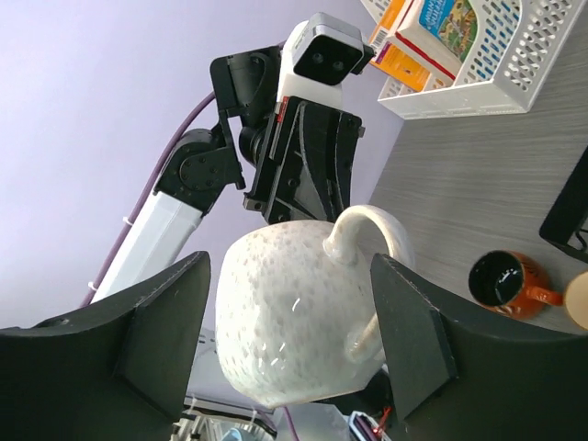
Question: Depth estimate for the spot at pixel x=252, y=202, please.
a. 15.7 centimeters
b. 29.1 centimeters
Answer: b.

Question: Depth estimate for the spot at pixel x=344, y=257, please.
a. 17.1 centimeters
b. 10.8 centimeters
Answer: a.

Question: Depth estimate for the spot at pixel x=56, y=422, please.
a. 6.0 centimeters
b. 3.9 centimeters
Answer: a.

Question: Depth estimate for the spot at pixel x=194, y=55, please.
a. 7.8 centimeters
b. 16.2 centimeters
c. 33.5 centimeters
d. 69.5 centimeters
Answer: d.

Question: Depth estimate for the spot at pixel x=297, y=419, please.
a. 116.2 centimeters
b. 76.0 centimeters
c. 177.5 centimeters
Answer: b.

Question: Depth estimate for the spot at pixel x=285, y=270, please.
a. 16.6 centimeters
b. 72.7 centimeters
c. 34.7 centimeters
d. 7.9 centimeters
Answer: a.

